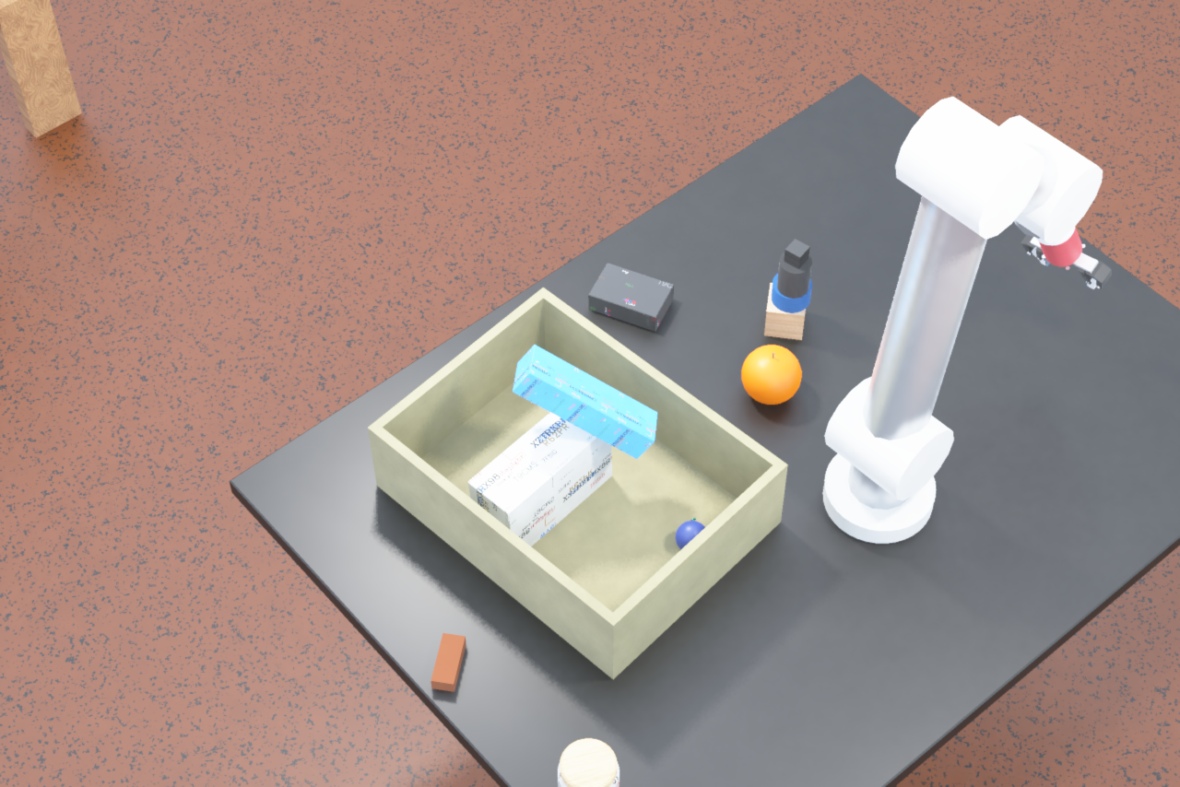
Q: From the camera, how far is pixel (945, 297) (m)? Just the number.
A: 2.18
Q: What depth would a depth sensor at the camera report for the box at (542, 477) (m)? Just the number.
A: 2.40
Q: Please determine how far apart the box at (542, 477) and the cylinder at (794, 278) are. [m] Just the number.
A: 0.43
Q: Report the point-to-point distance between pixel (438, 373) and pixel (556, 324). [m] Just the number.
A: 0.18
Q: Identify whichever of pixel (676, 153) and the cylinder at (794, 278) lies farther from the camera.
A: pixel (676, 153)
Q: Depth of pixel (556, 324) from the viewer (m)? Just the number.
A: 2.57
Q: Which is further into the scene, pixel (1072, 557) or pixel (221, 218)?
A: pixel (221, 218)
Q: Could you work out the distance between pixel (1072, 557) and pixel (676, 153) (m)? Just the number.
A: 1.58
